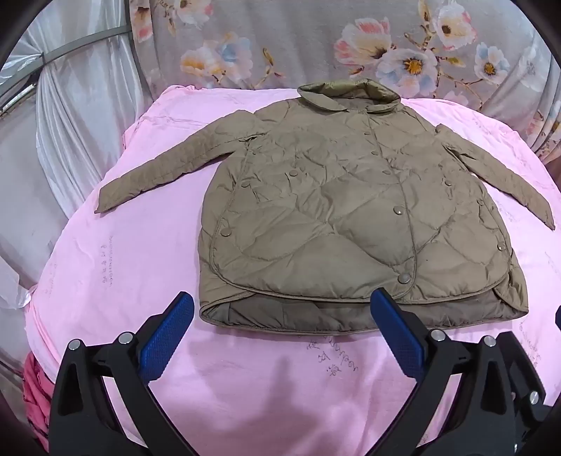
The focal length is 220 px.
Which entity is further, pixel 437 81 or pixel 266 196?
pixel 437 81

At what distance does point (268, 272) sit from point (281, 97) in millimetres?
572

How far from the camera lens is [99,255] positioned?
0.282 metres

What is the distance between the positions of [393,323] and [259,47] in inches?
28.91

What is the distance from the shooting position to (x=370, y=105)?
1.440 ft

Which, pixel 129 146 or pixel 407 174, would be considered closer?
pixel 407 174

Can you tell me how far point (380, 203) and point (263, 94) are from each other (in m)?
0.565

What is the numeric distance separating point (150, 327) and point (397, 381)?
211mm

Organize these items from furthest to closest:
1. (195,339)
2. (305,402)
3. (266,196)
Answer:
(266,196) → (195,339) → (305,402)

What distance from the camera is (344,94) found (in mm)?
490

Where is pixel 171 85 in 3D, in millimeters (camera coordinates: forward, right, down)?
(634, -424, -555)

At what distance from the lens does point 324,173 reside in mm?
308

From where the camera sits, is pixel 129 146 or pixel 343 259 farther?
pixel 129 146

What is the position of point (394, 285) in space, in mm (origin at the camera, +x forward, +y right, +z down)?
(183, 111, 57)

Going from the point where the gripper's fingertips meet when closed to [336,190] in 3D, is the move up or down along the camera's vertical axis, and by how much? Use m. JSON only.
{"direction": "up", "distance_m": 0.081}

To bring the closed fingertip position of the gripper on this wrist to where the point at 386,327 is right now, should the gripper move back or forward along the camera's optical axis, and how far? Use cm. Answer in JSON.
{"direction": "back", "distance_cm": 4.5}

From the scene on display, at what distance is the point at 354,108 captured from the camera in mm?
460

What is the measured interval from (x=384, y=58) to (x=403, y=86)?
0.121m

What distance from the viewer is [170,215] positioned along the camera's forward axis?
323 mm

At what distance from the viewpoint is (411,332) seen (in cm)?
6.6

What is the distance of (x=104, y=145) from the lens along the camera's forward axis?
44.8cm

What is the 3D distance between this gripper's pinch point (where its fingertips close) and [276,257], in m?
0.086

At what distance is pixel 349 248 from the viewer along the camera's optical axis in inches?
8.22

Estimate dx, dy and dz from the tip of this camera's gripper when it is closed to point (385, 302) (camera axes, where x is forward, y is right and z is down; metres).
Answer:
(-0.040, 0.051, 0.001)

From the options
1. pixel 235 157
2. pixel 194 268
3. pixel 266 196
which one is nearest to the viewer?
pixel 194 268

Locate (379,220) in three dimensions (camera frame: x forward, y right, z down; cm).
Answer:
(22.1, 11.0, -0.7)

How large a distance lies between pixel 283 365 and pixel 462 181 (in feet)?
1.294
